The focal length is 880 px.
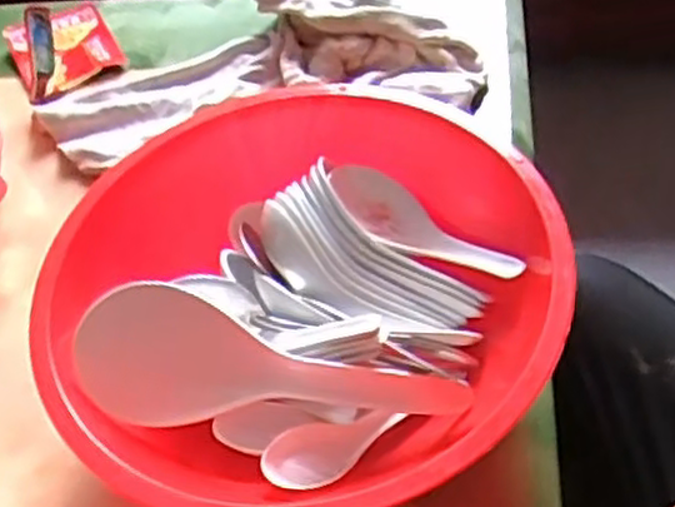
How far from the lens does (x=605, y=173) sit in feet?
4.544

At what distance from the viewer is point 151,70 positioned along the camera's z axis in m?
0.634

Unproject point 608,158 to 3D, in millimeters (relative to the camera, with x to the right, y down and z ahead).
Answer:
(432, -152, 1385)

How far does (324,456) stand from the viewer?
0.422 m

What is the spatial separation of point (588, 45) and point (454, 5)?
0.631 metres

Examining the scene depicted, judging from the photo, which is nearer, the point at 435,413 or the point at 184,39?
the point at 435,413

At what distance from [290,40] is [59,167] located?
0.176m

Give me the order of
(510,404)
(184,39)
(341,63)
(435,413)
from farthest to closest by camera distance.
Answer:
(184,39) > (341,63) > (435,413) > (510,404)

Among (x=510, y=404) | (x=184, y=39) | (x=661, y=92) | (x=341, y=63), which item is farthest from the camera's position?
(x=661, y=92)

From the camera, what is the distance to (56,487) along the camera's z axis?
44.9cm

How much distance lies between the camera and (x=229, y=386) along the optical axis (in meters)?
0.413

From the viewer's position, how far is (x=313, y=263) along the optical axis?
0.456m

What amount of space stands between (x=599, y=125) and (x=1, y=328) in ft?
3.457

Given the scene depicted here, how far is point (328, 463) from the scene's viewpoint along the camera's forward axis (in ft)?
1.382

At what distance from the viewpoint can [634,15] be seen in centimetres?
124.9

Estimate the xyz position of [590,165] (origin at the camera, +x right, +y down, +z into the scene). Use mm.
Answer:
(402, -139, 1379)

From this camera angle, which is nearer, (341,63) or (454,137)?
(454,137)

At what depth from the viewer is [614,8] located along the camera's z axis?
1.230 m

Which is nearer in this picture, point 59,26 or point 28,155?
point 28,155

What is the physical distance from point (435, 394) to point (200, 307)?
0.117 m

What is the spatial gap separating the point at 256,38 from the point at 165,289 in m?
0.267

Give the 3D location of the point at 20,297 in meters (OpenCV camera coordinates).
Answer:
(-0.188, 0.027, 0.535)

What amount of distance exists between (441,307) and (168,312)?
0.453ft
